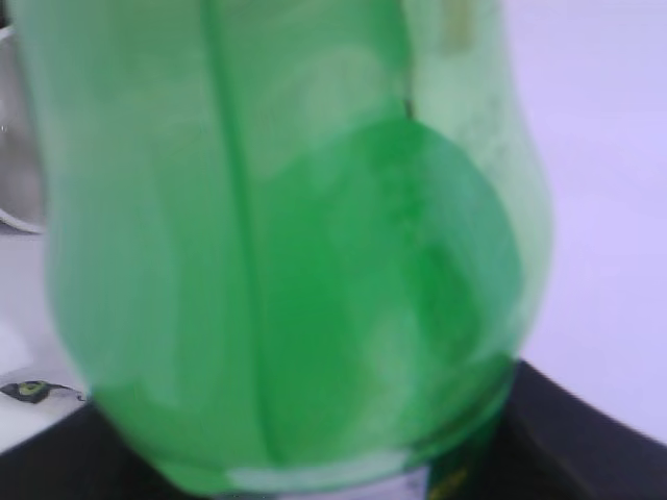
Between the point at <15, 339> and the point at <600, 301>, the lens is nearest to the point at <15, 339>.
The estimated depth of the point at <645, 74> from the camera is 12.7 in.
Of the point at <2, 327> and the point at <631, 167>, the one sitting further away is the point at <631, 167>.
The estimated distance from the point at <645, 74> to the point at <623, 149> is 2.0 in.
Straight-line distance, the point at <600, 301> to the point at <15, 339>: 12.4 in.
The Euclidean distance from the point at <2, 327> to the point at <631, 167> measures 14.0 in.
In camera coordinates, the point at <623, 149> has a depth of 12.5 in.
